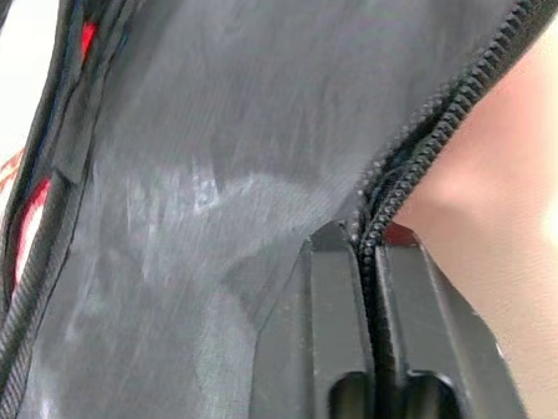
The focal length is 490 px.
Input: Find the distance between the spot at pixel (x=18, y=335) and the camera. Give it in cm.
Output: The range from the camera to the spot at pixel (x=18, y=335) is 14.5 centimetres.
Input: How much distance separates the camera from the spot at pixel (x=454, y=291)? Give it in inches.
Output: The distance from the camera to the spot at pixel (x=454, y=291) is 2.7 inches.
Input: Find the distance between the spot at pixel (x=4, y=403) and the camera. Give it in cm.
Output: Measured from the camera, the spot at pixel (x=4, y=403) is 13.9 centimetres away.
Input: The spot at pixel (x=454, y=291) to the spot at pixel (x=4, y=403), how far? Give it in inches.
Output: The distance from the spot at pixel (x=454, y=291) to the spot at pixel (x=4, y=403) is 5.1 inches.
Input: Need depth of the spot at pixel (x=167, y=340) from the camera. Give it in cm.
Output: The camera is separated from the spot at pixel (x=167, y=340) by 12.0 centimetres.
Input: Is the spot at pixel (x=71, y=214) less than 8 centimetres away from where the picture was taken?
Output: no
